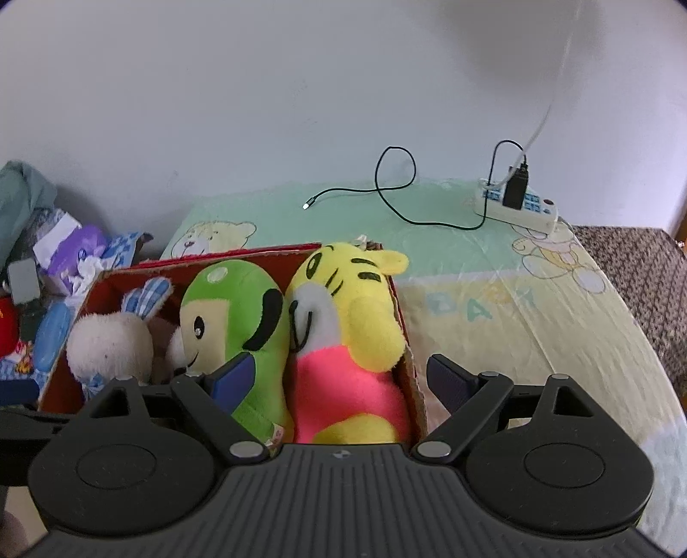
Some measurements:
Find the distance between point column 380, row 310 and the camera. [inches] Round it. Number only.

7

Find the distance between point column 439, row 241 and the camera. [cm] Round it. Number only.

51

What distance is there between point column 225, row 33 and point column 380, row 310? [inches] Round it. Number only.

22

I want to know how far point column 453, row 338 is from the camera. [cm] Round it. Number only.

36

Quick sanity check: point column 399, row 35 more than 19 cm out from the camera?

yes

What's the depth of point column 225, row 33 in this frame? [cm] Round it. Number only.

42

